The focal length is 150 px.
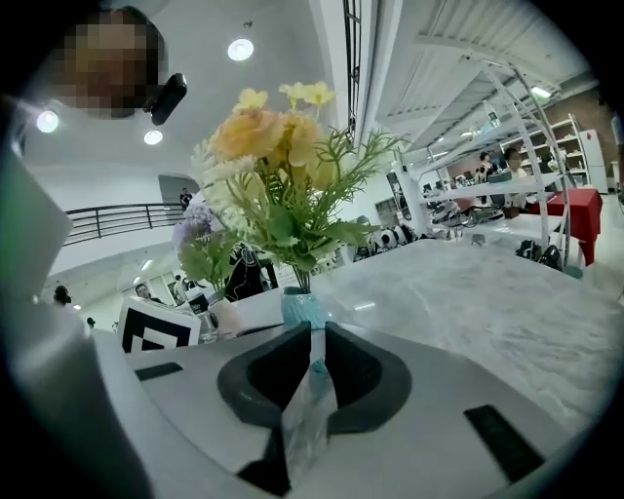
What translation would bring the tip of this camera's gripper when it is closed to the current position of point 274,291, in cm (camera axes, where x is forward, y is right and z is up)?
(49.8, -16.9, -11.7)

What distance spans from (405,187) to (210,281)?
9.454ft

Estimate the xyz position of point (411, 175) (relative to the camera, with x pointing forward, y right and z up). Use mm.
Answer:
(2073, 1625, 1293)

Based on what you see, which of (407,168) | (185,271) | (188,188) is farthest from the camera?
(188,188)

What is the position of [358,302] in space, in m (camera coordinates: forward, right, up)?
(0.302, 0.091, -0.109)

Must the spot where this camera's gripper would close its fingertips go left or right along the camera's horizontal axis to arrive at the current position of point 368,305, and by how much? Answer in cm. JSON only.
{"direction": "right", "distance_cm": 11.2}

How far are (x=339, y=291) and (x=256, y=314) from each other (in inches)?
11.01

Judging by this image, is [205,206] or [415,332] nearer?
[415,332]

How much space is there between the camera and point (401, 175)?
2.168 metres

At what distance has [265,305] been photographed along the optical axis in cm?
48.8

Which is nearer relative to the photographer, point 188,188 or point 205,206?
point 205,206

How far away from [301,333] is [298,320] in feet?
0.191

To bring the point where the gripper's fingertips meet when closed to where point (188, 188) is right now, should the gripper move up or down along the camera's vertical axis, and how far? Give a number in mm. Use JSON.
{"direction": "up", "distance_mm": 2451}

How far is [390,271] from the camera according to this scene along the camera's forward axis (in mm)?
374

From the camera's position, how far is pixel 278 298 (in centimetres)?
50.6

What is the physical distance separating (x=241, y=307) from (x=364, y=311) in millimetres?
517

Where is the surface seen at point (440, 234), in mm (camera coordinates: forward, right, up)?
(2080, 2131, 306)

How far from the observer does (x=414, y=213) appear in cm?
224.1

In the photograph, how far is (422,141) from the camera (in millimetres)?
1561

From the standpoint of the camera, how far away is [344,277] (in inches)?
18.45

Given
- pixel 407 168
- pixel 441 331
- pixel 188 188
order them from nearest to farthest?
pixel 441 331 < pixel 407 168 < pixel 188 188

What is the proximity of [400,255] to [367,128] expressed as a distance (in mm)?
3402

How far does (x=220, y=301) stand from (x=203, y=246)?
0.335 ft

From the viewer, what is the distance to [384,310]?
0.242 metres

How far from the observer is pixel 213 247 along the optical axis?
21.6 cm

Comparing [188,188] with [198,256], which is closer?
[198,256]

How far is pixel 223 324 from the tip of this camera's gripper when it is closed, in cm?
20.5
